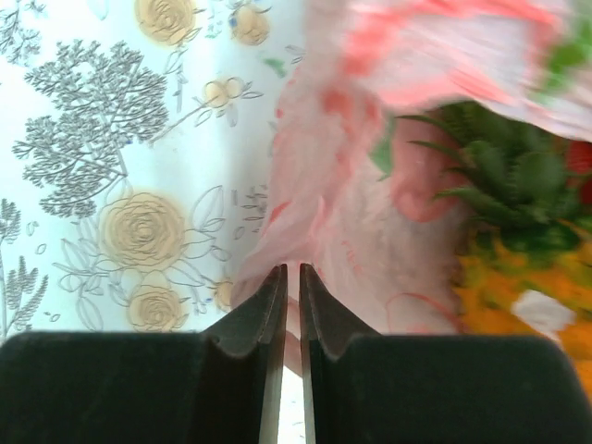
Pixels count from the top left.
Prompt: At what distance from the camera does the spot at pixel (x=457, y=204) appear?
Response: about 21.0 cm

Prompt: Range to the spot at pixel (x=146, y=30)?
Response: about 16.9 cm

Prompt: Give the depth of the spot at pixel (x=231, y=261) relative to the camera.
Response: about 19.4 cm

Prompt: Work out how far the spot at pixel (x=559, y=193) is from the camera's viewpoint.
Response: about 17.0 cm

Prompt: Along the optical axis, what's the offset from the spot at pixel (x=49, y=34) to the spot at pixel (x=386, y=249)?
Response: about 5.1 cm

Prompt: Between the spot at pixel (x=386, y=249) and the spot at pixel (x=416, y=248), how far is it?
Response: about 1.9 cm

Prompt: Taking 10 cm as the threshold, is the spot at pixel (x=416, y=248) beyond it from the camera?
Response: yes

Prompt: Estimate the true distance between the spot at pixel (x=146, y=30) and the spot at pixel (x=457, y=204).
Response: about 18.7 cm

